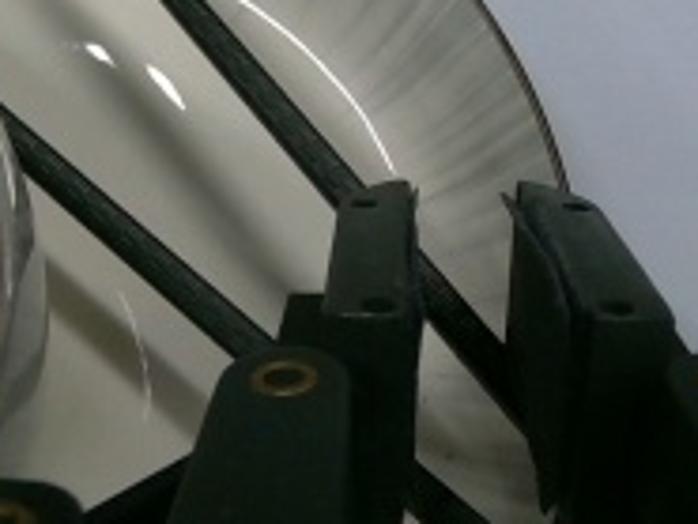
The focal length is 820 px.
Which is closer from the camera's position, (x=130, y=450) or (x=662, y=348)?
(x=662, y=348)

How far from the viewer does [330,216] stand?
0.14 meters

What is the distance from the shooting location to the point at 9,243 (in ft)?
0.23

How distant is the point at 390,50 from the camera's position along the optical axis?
13.5 centimetres

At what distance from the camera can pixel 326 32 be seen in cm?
13.9

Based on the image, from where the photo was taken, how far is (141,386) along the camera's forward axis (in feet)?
0.43

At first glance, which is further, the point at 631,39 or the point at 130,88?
the point at 631,39

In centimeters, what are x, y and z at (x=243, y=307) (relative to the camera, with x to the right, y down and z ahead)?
(-1.7, 0.7, 13.5)

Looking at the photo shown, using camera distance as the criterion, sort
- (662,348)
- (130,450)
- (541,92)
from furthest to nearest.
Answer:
(541,92)
(130,450)
(662,348)

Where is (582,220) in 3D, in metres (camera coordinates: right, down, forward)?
(0.027, -0.005, 0.092)

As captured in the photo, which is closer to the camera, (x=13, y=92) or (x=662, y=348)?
(x=662, y=348)

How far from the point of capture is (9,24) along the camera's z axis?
0.14m

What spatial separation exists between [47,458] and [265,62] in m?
0.07

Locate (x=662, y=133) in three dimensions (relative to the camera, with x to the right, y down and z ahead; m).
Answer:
(0.063, -0.026, 0.160)

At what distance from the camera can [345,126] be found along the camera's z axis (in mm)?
138

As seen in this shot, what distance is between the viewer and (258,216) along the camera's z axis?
0.14m

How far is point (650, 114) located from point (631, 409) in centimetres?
10.2

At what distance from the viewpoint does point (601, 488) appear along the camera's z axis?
7.8cm

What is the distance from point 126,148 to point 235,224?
0.90 inches

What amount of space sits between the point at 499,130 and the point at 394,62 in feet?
0.07

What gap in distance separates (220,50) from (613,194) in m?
0.08

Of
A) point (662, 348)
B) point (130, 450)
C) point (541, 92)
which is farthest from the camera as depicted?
point (541, 92)
